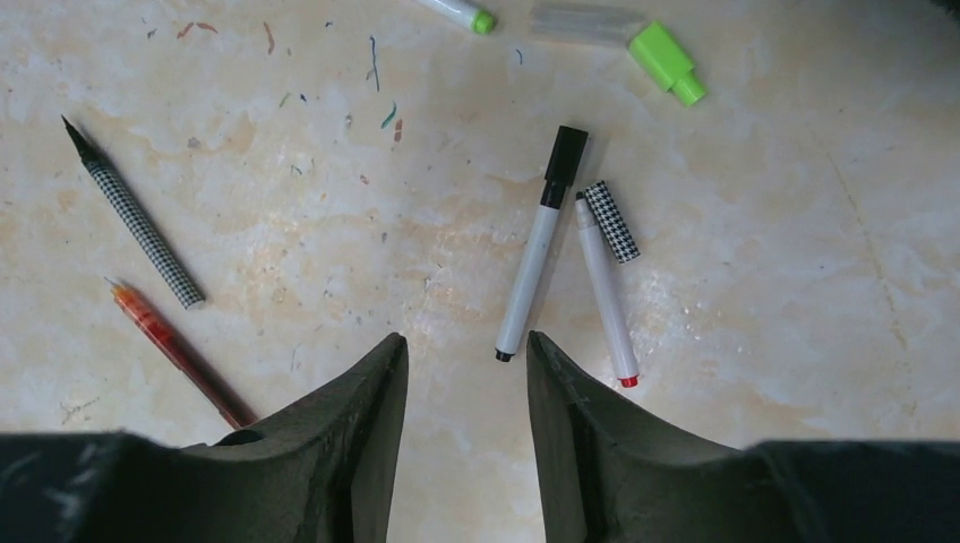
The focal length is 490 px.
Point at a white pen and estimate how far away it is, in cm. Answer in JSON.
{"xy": [591, 238], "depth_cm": 20.8}
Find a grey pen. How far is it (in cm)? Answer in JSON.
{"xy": [108, 180], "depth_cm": 24.7}
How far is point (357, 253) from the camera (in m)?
0.235
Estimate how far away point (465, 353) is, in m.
0.231
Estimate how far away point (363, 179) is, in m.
0.230
